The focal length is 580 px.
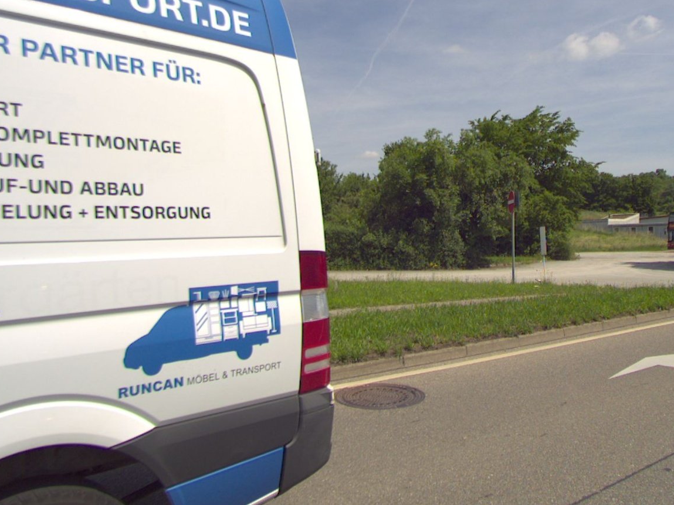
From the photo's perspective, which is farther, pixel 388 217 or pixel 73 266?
pixel 388 217

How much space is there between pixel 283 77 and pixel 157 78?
55 cm

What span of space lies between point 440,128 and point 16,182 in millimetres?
25753

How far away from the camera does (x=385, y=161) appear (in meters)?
26.5

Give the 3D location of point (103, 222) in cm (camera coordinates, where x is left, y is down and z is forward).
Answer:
(79, -10, 208)

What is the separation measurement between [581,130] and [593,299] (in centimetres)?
3018

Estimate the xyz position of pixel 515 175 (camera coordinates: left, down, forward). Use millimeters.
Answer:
(-7959, -3306, 25103)

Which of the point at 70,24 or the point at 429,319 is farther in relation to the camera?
the point at 429,319

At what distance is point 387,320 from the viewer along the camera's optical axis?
25.2 ft

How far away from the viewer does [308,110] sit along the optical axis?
2.60 meters

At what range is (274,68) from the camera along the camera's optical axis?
2.53m

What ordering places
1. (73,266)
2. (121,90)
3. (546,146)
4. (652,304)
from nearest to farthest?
1. (73,266)
2. (121,90)
3. (652,304)
4. (546,146)

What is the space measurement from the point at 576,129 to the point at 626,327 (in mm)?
30980

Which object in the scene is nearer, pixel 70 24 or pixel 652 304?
pixel 70 24

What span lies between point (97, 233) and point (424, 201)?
22.7 metres

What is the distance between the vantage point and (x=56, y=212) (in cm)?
196

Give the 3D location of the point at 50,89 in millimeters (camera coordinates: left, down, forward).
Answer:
(914, -509, 1971)

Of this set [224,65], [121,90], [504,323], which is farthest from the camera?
[504,323]

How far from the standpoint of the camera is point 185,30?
7.49 ft

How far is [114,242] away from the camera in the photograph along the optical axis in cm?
209

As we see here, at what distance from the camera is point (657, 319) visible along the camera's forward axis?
30.8ft

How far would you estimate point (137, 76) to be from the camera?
2.19 m

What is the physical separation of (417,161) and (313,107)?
21.8 m
